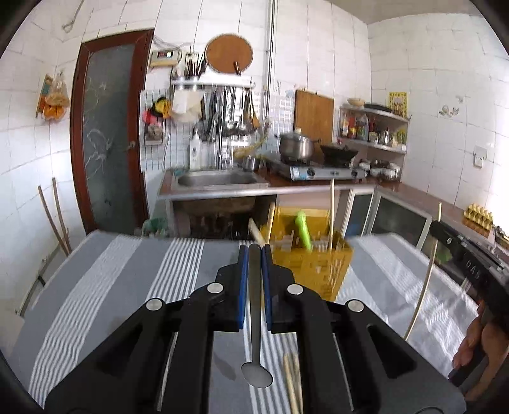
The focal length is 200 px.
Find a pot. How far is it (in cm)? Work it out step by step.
Location: (297, 147)
Edge pixels: (279, 143), (314, 145)
Span in the image = √((314 − 279)² + (145 − 143)²) = 35 px
Actual span ≈ 23.0 cm
Depth = focal length × actual span / span in the image = 200 × 23.0 / 35 = 131.4 cm
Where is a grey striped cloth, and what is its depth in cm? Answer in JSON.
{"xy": [114, 273], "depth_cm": 32.4}
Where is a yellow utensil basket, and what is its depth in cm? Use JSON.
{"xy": [318, 270], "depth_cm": 28.6}
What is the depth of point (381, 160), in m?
1.770
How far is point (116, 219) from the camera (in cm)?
131.4
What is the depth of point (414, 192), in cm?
125.9
